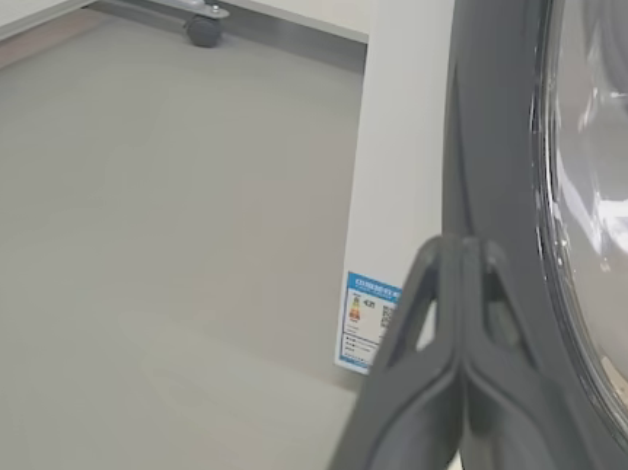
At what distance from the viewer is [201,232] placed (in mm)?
825

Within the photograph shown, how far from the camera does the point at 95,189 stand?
87.1 cm

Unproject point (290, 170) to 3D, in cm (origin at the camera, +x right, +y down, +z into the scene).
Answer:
(-2.7, -8.0, 92.3)

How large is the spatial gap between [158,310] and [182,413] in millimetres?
122

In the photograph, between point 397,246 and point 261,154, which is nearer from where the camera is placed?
point 397,246

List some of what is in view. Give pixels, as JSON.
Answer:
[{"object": "blue sticker", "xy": [370, 320]}]

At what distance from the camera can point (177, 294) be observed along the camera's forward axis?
2.456 feet

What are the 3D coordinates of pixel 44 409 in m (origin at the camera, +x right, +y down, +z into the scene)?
(-0.210, 0.136, 0.646)

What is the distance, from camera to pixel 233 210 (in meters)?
0.856

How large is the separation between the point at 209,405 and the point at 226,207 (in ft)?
0.889

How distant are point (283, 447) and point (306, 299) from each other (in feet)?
0.553

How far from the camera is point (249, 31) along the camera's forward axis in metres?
1.234

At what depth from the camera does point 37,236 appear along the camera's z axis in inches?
31.78

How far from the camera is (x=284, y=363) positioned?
2.252 feet

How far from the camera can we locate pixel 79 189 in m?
0.870

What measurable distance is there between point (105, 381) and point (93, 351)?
0.122 ft
